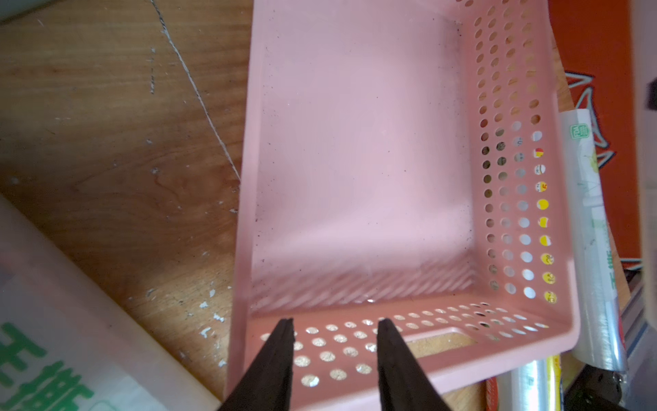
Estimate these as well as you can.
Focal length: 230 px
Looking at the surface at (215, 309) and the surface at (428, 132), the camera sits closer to the surface at (215, 309).
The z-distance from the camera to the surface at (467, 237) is 25.7cm.
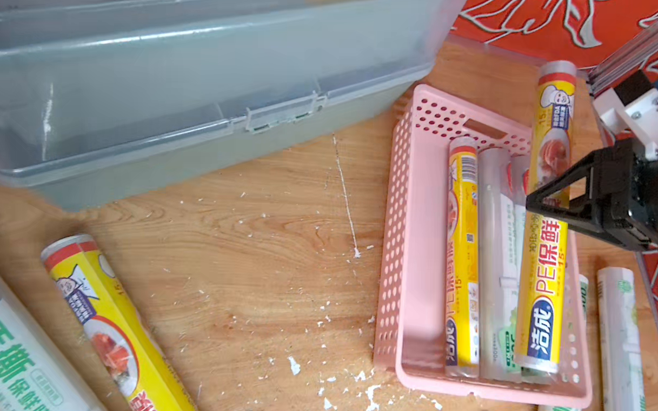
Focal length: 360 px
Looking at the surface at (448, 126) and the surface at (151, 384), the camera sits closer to the surface at (151, 384).
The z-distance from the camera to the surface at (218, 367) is 36.7cm.
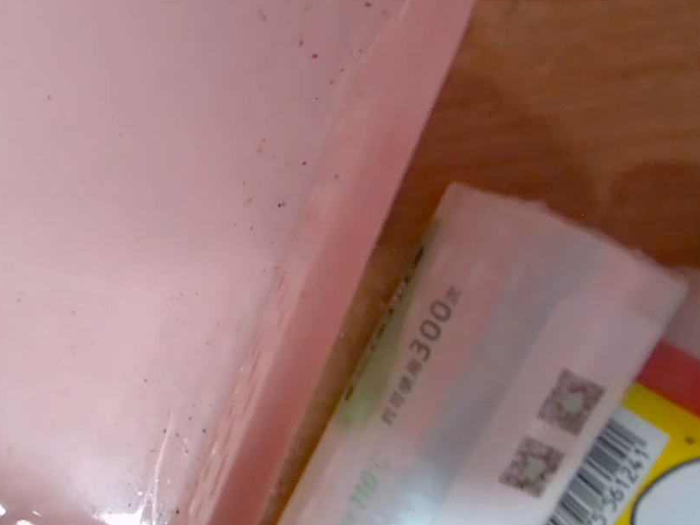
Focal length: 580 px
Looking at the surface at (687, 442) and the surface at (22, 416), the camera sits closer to the surface at (687, 442).
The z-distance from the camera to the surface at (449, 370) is 12.1cm.
